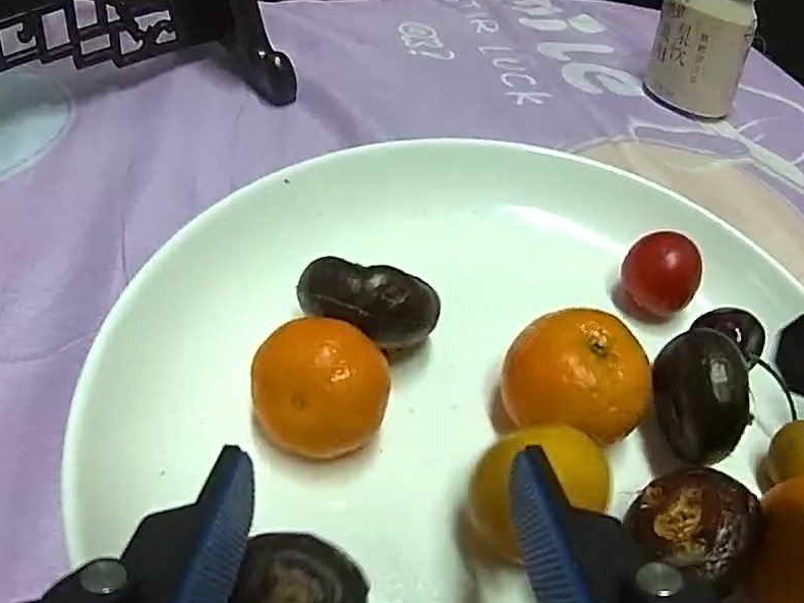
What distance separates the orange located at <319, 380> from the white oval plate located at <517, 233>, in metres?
0.120 m

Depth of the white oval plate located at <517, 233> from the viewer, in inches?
9.6 in

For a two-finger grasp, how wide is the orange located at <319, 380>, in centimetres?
3.6 cm

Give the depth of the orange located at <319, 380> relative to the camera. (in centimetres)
15.8 cm

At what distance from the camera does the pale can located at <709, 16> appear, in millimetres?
318 mm

